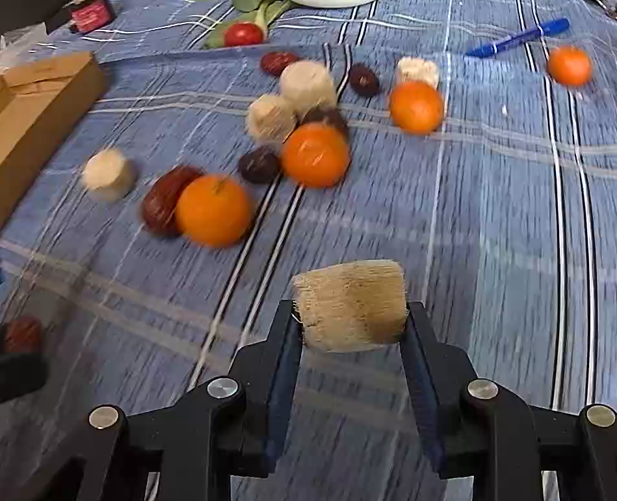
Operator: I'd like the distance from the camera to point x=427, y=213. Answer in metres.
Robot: 0.188 m
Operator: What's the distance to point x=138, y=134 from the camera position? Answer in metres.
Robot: 0.264 m
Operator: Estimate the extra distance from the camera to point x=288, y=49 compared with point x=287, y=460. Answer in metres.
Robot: 0.126 m
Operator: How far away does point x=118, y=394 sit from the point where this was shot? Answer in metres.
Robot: 0.165 m
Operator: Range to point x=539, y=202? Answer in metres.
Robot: 0.179 m
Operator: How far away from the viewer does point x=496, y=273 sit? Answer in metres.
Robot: 0.164 m
